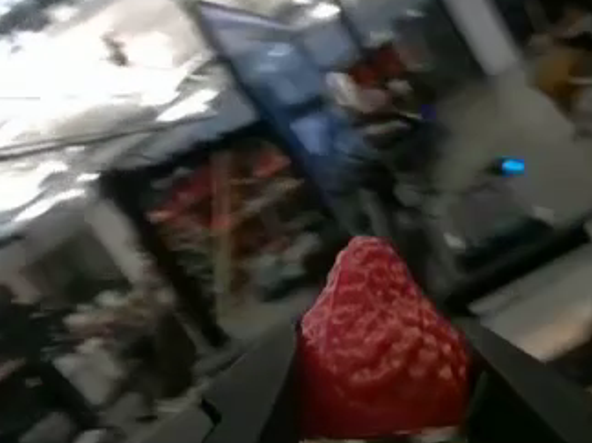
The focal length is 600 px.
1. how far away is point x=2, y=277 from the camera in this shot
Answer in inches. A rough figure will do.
150 in.
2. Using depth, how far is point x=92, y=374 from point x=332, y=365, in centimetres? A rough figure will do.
390 cm.
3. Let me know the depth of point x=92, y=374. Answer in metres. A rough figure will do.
3.67 m.
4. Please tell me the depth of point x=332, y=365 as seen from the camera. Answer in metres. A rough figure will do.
0.09 m.
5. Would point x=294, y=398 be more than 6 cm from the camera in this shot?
Yes.
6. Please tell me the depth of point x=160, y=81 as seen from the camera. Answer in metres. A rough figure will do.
3.70 m.
